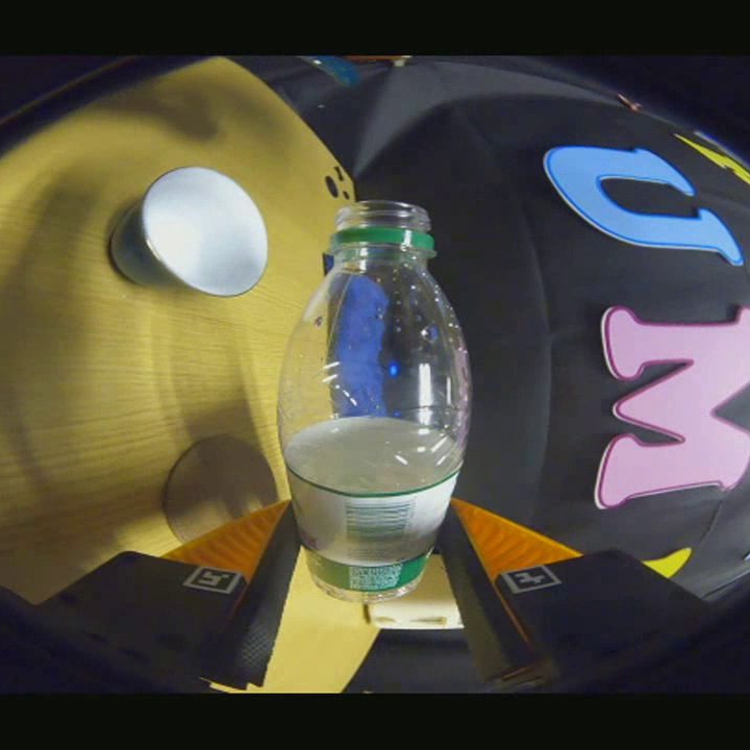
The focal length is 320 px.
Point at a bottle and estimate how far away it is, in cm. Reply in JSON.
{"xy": [374, 376], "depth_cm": 8.9}
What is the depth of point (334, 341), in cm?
9.0
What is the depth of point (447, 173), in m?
0.387
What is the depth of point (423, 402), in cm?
9.2
